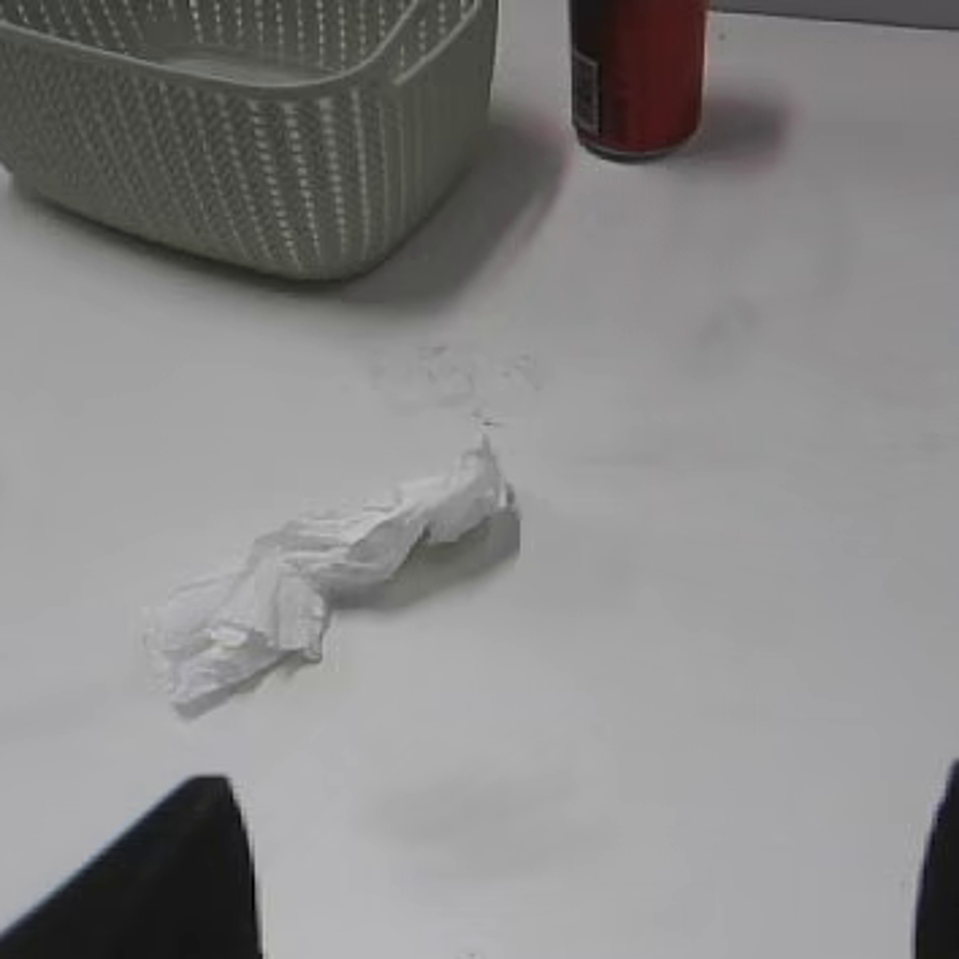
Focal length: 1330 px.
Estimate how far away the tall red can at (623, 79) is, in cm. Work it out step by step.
Real size ≈ 5.3 cm
Endpoints: (572, 79), (702, 79)
Size in the image = 702 - 572 = 130 px
Distance = focal length * real size / size in the image = 1330 * 5.3 / 130 = 54.2 cm
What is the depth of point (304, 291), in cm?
50.5
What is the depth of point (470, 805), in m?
0.363
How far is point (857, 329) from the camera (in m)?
0.485
